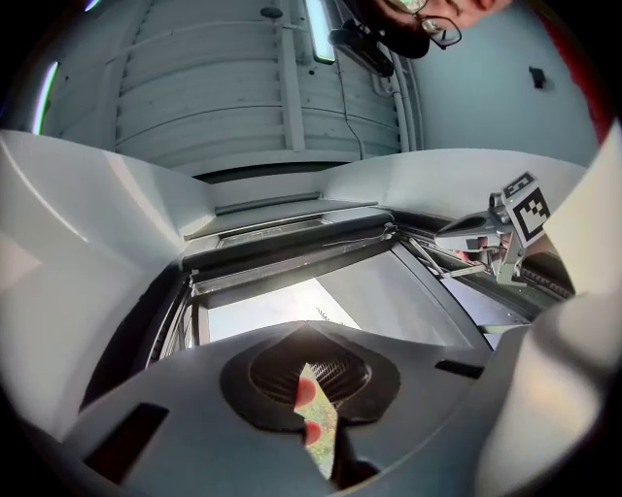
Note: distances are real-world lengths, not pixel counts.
If I drew a straight line from the point at x=332, y=126 to the point at x=392, y=197, how long would it be?
Answer: About 48 inches apart.
Of the point at x=182, y=253 and the point at x=364, y=147, which lies nearer to the camera?
Answer: That would be the point at x=182, y=253.
Estimate how far from the lens the point at x=227, y=144 is.
Answer: Close to 38 inches.
Could you estimate how much farther the point at x=332, y=126 is from the camera than the point at x=230, y=194?
Answer: 14 inches farther.
How far is the point at x=425, y=216 from where the picture was taken?
Answer: About 16 inches from the camera.
